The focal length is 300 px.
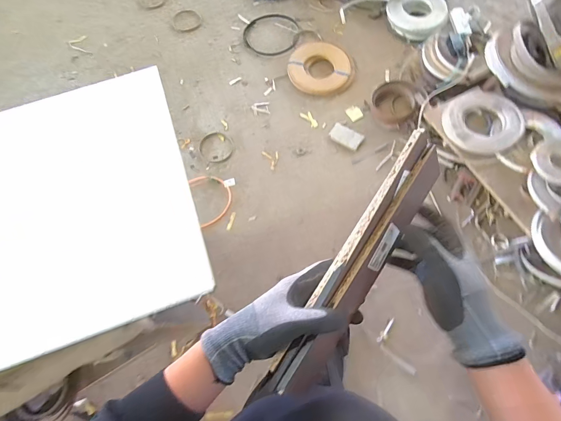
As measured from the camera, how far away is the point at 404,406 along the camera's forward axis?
4.084 feet

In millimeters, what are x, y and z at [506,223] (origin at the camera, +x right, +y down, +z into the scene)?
(1100, 64, 1476)

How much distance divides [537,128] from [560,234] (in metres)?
0.564

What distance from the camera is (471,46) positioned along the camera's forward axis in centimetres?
160.7

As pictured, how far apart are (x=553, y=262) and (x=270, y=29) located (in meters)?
1.972

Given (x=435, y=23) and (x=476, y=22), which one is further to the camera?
(x=435, y=23)

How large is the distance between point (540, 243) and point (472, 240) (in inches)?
10.59

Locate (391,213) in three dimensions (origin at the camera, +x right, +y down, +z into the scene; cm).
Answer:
(13.0, 0.3, 35.5)

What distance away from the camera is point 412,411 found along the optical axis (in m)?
1.233

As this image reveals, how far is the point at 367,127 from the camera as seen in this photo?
174.3 centimetres

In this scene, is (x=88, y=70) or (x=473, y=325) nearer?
(x=473, y=325)

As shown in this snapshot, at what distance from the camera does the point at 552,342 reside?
1.316 m

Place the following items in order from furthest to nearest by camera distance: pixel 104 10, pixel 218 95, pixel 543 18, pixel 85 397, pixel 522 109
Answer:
1. pixel 104 10
2. pixel 218 95
3. pixel 522 109
4. pixel 85 397
5. pixel 543 18

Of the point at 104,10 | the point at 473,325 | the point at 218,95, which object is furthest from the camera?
the point at 104,10

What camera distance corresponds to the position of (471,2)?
2032mm

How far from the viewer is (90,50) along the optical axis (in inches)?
76.48

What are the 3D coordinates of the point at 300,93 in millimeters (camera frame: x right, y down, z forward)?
(119, -698, 1807)

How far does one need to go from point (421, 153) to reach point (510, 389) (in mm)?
273

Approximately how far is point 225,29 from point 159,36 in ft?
1.388

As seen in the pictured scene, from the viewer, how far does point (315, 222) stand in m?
1.597

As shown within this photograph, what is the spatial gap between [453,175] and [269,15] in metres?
1.578

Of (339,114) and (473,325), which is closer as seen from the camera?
(473,325)

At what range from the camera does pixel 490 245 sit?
1.486 metres
